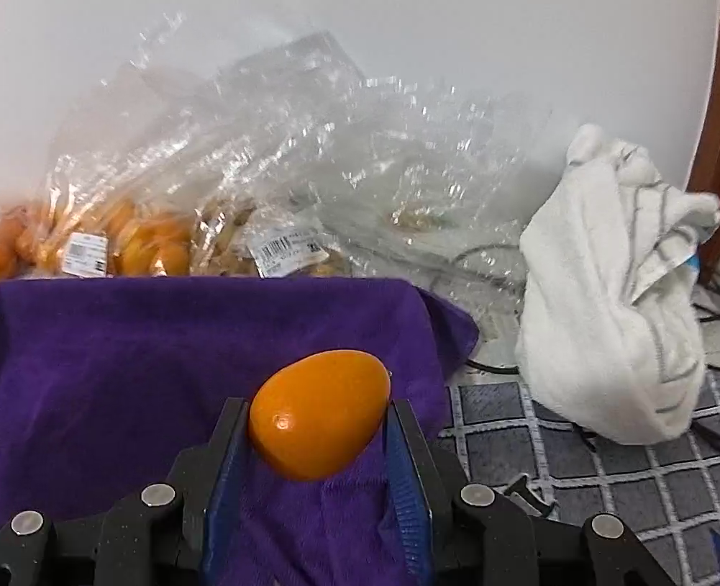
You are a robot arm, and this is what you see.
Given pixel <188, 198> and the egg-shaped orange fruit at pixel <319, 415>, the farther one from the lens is pixel <188, 198>.
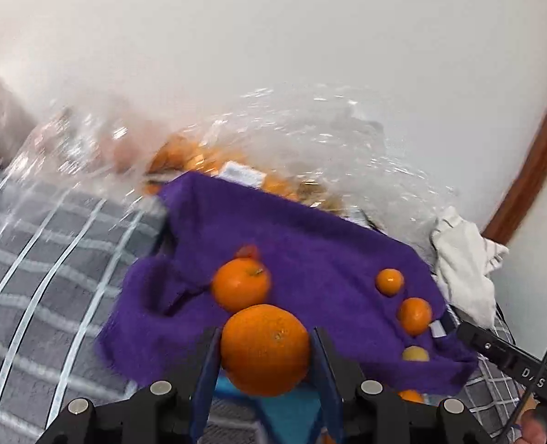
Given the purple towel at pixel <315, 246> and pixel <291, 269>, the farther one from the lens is the purple towel at pixel <315, 246>.
